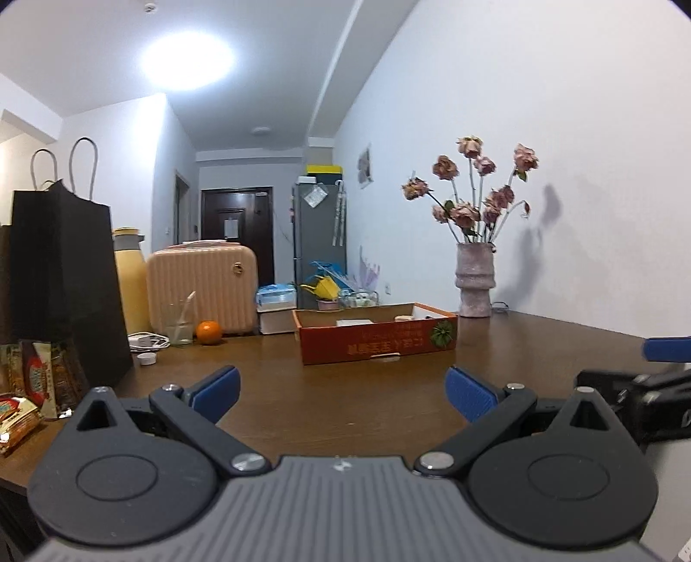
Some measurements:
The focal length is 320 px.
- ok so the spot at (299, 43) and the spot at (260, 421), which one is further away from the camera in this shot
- the spot at (299, 43)
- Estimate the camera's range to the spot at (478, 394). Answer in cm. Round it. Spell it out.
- eleven centimetres
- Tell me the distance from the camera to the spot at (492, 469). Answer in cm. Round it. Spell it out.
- five centimetres
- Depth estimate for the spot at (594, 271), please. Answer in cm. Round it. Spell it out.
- sixty-nine centimetres
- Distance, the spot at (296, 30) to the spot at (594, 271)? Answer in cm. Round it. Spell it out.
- two hundred forty-four centimetres
